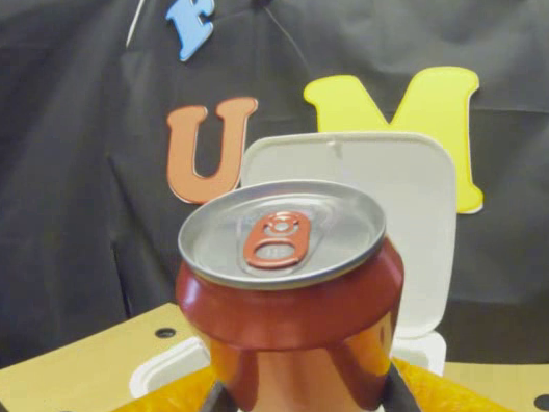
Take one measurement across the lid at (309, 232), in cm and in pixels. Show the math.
Real size: about 5.7 cm
Opposite edges: (179, 242), (384, 227)
Size in the image = sqrt((384 - 179)^2 + (242 - 227)^2) = 206 px
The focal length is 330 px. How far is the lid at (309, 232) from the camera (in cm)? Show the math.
Distance = focal length * real size / size in the image = 330 * 5.7 / 206 = 9.1 cm
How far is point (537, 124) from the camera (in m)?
0.462
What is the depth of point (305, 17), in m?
0.655
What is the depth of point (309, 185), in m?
0.109
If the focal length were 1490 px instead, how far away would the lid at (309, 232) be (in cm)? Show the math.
Distance = focal length * real size / size in the image = 1490 * 5.7 / 206 = 41.2 cm
